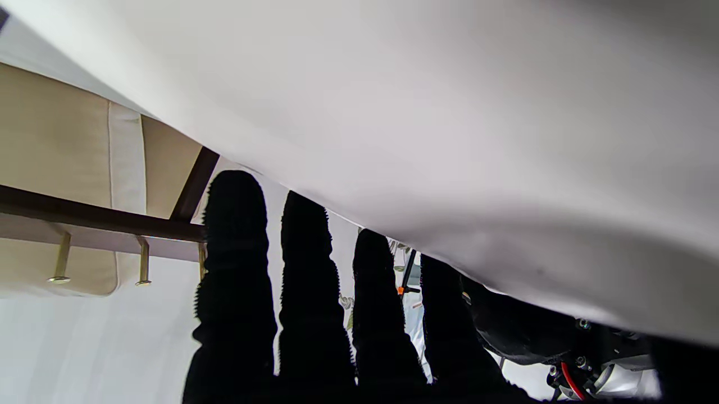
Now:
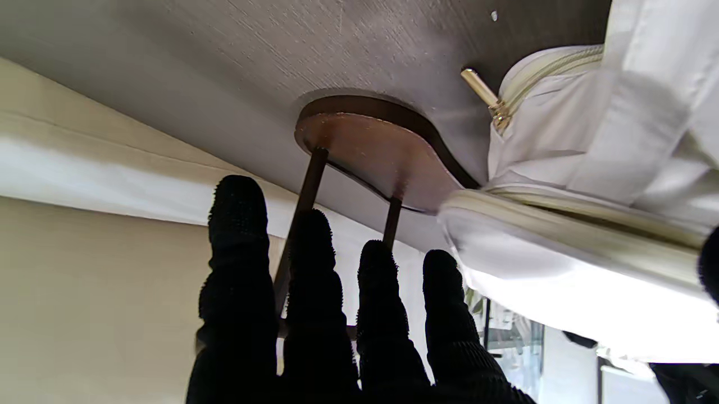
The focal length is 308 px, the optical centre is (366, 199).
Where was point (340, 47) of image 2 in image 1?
out of view
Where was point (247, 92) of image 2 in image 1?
out of view
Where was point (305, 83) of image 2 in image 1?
out of view
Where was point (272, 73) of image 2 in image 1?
out of view
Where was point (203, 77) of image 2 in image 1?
out of view
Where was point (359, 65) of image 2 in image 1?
out of view
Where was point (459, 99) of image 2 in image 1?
out of view
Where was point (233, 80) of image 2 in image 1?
out of view
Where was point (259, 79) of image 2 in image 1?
out of view
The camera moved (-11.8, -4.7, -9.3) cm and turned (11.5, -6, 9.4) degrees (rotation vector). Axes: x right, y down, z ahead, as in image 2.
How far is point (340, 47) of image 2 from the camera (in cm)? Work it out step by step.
Match in image 1: out of view, so can't triangulate
Depth ≈ 16.4 cm
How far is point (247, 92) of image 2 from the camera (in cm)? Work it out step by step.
Match in image 1: out of view, so can't triangulate
Depth ≈ 22.9 cm
